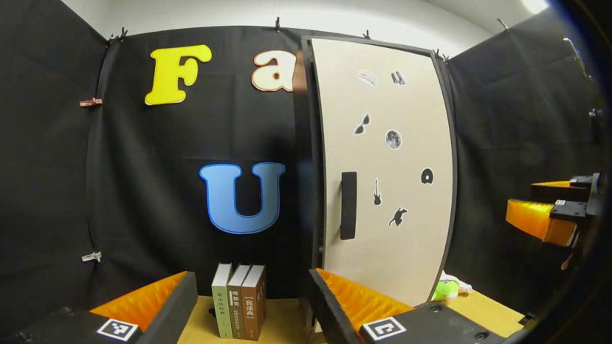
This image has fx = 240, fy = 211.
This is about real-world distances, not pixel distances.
The vector from the point at [88, 26] to the point at [370, 258] has a length of 133 cm.
The vector from the point at [127, 11] to the point at [401, 162] has a length of 148 cm.
The vector from the point at [152, 77] to the point at [278, 142] has a length of 62 cm.
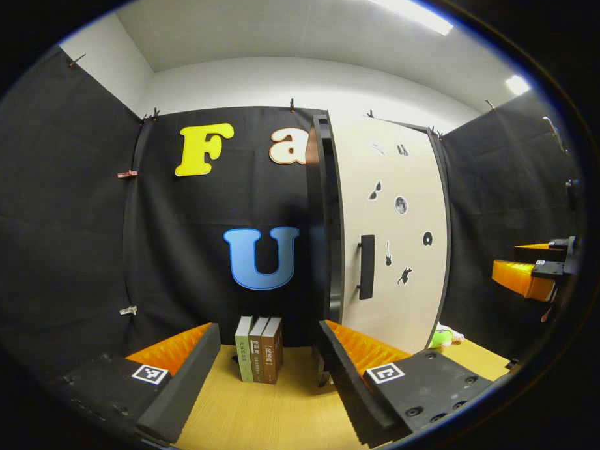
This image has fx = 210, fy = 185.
The vector from the point at [205, 355] to the point at [262, 109] has a length of 112 cm.
The vector from the point at [138, 210] to the point at [229, 71] has a length of 109 cm.
The vector from the point at [184, 97] to the point at [141, 323] has a length of 139 cm.
